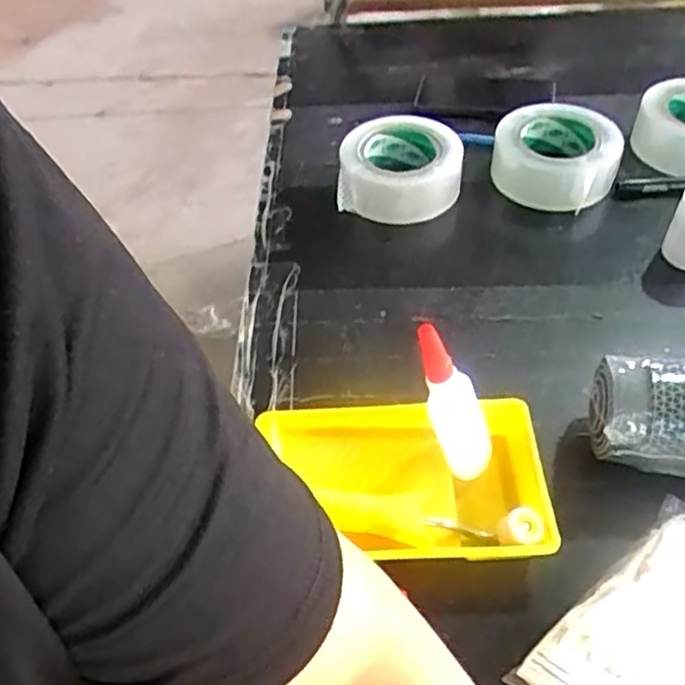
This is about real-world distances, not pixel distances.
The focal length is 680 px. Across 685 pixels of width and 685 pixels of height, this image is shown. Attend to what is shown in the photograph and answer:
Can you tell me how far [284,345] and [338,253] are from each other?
0.546 feet

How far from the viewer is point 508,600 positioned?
0.45 m

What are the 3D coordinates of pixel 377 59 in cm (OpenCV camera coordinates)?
(5.0, -40.5, 96.9)

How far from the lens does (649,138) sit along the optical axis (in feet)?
2.39

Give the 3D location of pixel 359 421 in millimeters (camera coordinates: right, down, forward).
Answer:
(13, 61, 519)

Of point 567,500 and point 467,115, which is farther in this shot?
point 467,115

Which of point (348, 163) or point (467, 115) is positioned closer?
point (348, 163)

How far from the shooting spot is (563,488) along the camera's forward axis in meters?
0.51

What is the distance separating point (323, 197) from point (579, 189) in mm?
269

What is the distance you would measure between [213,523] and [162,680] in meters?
0.05

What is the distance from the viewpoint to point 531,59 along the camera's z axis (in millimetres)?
923

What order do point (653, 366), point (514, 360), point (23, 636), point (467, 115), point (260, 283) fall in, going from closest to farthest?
point (23, 636)
point (653, 366)
point (514, 360)
point (260, 283)
point (467, 115)

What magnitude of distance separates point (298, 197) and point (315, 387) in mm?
281

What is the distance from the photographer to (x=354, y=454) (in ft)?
1.65

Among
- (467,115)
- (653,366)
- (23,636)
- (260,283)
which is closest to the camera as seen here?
(23,636)

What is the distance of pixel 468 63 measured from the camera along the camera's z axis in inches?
38.37

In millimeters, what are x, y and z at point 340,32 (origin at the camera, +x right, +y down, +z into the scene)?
(-4, -477, 1040)

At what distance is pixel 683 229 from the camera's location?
1.986 feet

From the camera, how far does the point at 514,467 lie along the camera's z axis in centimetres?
51.0

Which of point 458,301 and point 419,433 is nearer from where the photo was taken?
point 419,433

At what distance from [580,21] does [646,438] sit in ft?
2.34

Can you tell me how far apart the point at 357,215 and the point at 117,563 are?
0.58 meters

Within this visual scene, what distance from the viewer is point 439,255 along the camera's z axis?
684 millimetres
